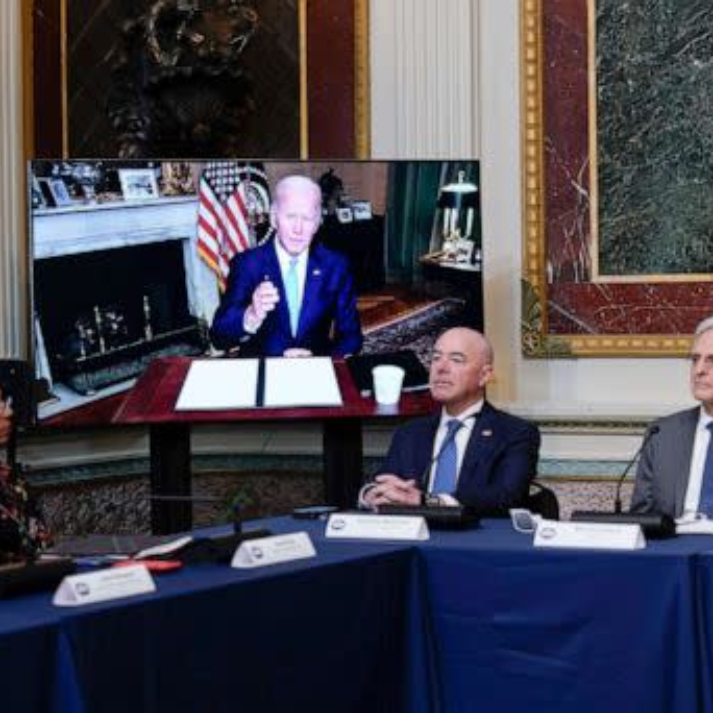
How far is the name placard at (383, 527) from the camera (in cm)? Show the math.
Edges: (325, 526), (429, 530)
Physical span parallel to the image plane: about 24.1 cm
Apparent span = sqrt((429 - 325)^2 + (530 - 526)^2) = 104 px
Focal length: about 1750 px
Depth = focal length * physical span / apparent span = 1750 * 24.1 / 104 = 405.5 cm
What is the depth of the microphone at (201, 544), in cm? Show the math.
Edges: (154, 559), (247, 495)
Physical span parallel to the image plane: about 23.2 cm
Apparent span = sqrt((247 - 154)^2 + (559 - 495)^2) = 113 px
Depth = focal length * physical span / apparent span = 1750 * 23.2 / 113 = 359.3 cm
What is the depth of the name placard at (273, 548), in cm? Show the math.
Edges: (230, 563), (315, 547)
Physical span parallel to the image plane: about 17.9 cm
Apparent span = sqrt((315 - 230)^2 + (563 - 547)^2) = 86 px
Depth = focal length * physical span / apparent span = 1750 * 17.9 / 86 = 364.2 cm
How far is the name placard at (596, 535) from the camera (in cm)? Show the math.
Edges: (533, 533), (645, 539)
Physical span parallel to the image plane: about 24.3 cm
Apparent span = sqrt((645 - 533)^2 + (539 - 533)^2) = 112 px
Depth = focal length * physical span / apparent span = 1750 * 24.3 / 112 = 379.7 cm
